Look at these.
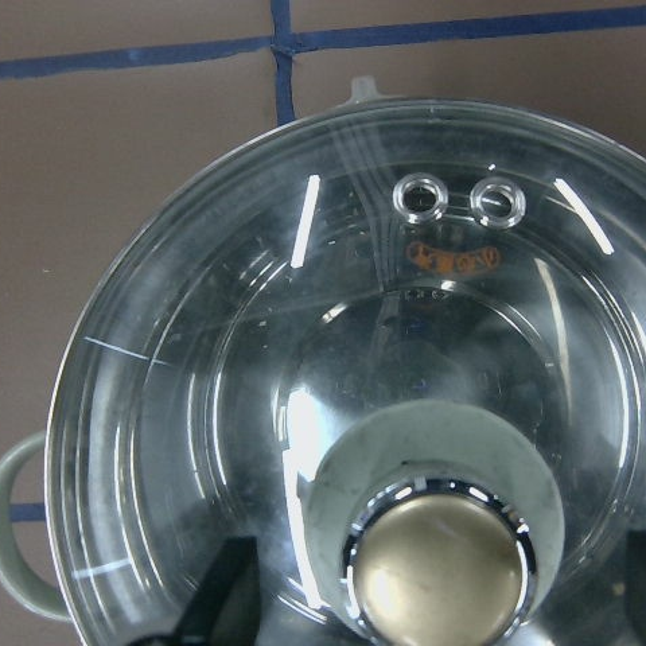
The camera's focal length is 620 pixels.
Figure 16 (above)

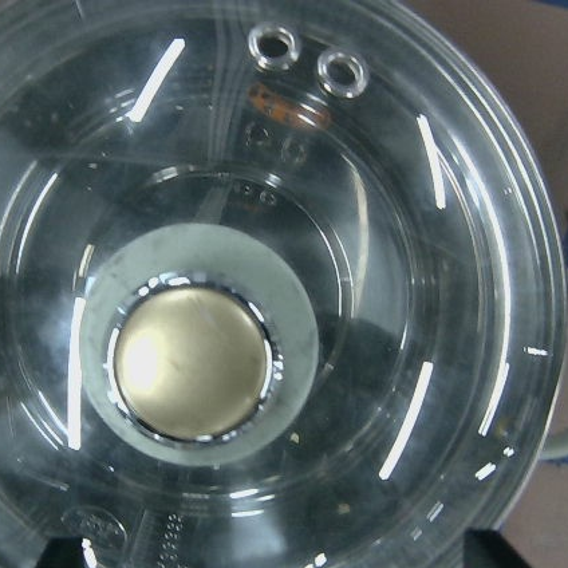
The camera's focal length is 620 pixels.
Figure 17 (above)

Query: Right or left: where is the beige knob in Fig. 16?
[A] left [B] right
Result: B
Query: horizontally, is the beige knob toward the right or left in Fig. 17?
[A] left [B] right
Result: A
